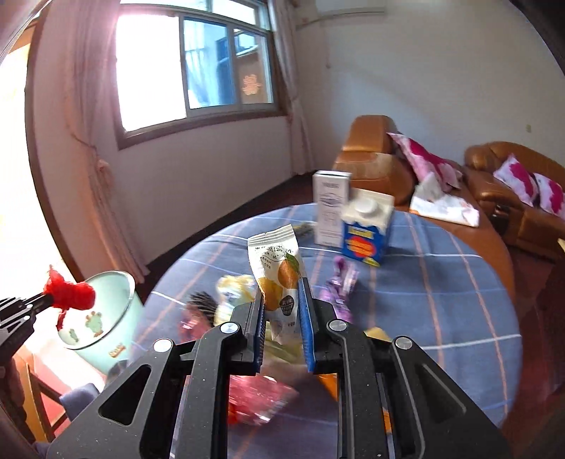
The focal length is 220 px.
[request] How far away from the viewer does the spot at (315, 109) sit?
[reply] roughly 2310 mm
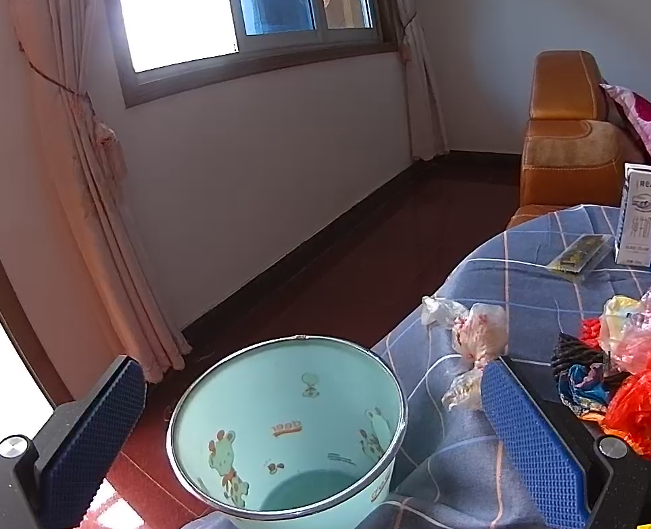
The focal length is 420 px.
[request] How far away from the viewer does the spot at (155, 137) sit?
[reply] roughly 1146 mm
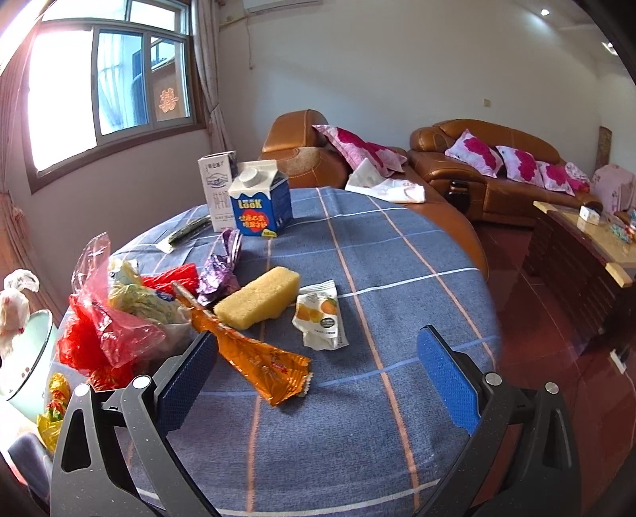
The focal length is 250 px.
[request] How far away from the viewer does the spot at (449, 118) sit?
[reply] roughly 2005 mm
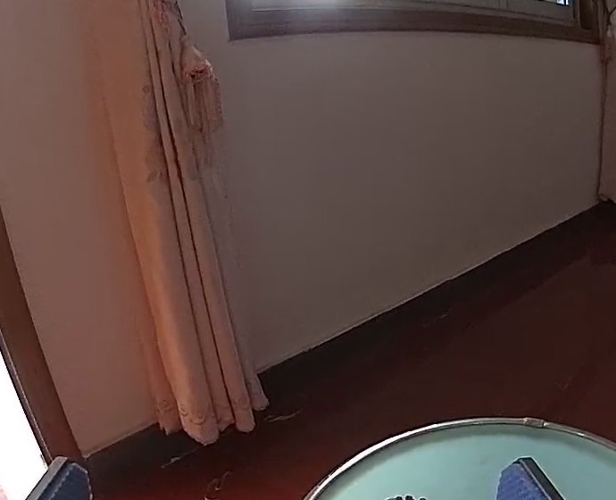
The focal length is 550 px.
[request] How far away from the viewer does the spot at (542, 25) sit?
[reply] roughly 1775 mm
